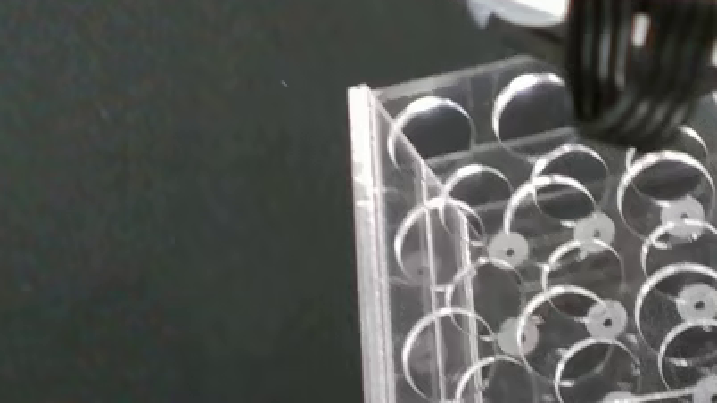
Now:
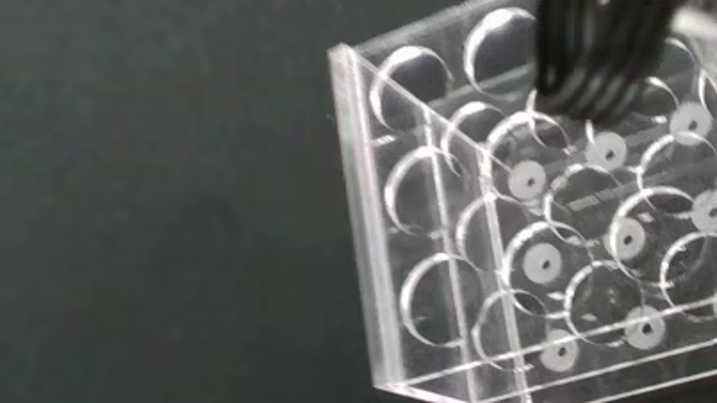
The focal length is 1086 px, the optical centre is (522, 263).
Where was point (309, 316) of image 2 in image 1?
[256, 367]
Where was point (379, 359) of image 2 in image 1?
out of view
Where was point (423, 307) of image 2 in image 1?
[417, 362]
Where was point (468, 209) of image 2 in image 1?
[459, 272]
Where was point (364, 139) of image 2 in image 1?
[377, 186]
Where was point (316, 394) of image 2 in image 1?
out of view
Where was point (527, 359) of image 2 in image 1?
out of view
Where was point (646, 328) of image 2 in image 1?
out of view
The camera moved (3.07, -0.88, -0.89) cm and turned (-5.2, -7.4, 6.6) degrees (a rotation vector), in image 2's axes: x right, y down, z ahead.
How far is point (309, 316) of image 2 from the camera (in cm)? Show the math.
Same point in image 1: (256, 367)
Lens distortion: small
With the camera's turn undone = (256, 367) rotated by (5.2, 7.4, -6.6) degrees = (409, 288)
Parallax in x = 409 − 309 = 100 px
Pixels from centre = 409 − 522 = -113 px
Depth = (focal length × move right − pixels from centre × move ahead) / parallax = (1086 × 3.07 − (-113) × (-0.89)) / 100 = (3334.02 − 100.57) / 100 = 3233.45 / 100 = 32.3 cm
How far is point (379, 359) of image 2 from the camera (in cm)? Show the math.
Same point in image 1: out of view, so can't triangulate
Depth ≈ 22.7 cm
